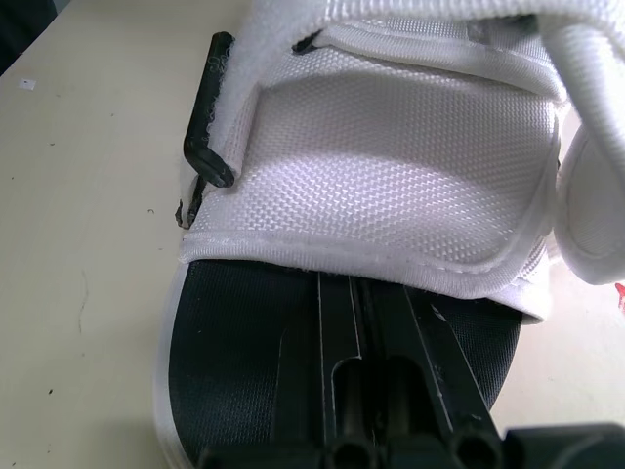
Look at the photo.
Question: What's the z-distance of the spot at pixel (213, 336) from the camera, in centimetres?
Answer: Roughly 8.8cm from the viewpoint.

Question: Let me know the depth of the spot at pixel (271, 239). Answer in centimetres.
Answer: Close to 8.0cm.

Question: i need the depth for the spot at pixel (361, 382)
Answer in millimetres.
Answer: The spot at pixel (361, 382) sits about 62mm away.

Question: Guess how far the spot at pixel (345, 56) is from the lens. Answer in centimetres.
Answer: It's roughly 9.5cm from the lens.

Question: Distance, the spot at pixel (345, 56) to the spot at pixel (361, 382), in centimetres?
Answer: Around 7.6cm, point to point.

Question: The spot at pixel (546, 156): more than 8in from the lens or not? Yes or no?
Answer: No.

